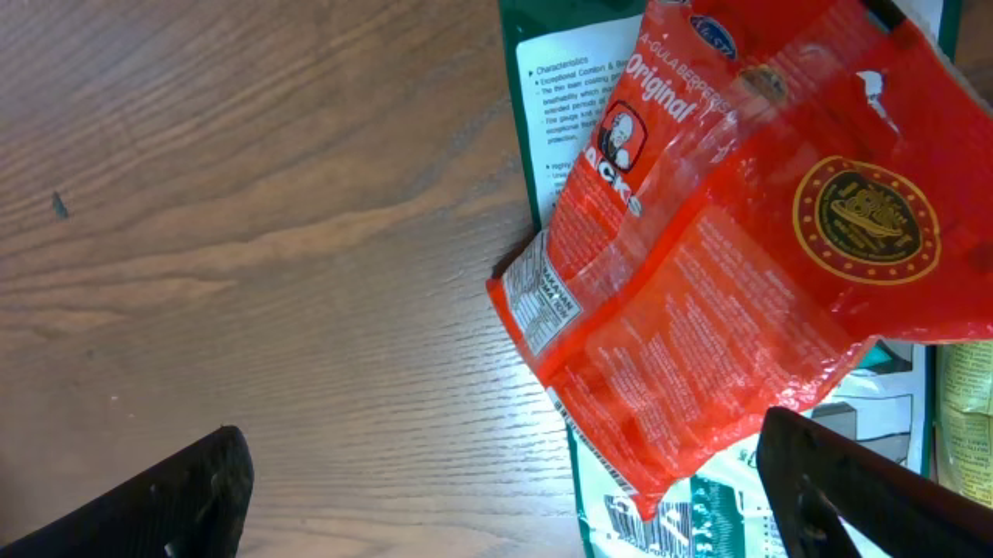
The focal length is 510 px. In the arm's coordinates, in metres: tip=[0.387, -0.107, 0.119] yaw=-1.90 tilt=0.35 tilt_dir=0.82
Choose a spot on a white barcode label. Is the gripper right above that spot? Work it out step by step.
White barcode label: pixel (543, 303)
Going straight down, the gripper lands at: (562, 327)
Error right in the image ~ -0.008 m
Error up in the image ~ 0.005 m
Image right, in the arm's axes = (cos(yaw), sin(yaw)) = (cos(-1.90), sin(-1.90)) = (-0.323, -0.946)
Image up, in the arm's axes = (-sin(yaw), cos(yaw)) = (0.946, -0.323)
Move = error right * image right + error up * image up = -0.008 * (-0.323, -0.946) + 0.005 * (0.946, -0.323) = (0.007, 0.006) m
New position = tip + move = (0.387, -0.107) + (0.007, 0.006) = (0.394, -0.101) m
Length of the move = sqrt(0.007**2 + 0.006**2) = 0.009 m
Lined up (within 0.02 m)? 0.009 < 0.02, so yes
